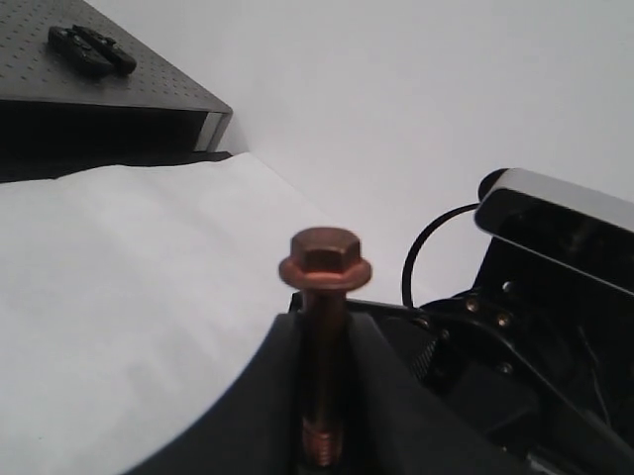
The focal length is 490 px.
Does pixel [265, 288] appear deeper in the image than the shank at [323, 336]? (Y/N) Y
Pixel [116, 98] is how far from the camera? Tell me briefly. The depth is 615 millimetres.
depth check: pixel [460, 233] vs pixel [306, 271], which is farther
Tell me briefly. Probably pixel [460, 233].
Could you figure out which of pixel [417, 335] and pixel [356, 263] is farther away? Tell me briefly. pixel [417, 335]
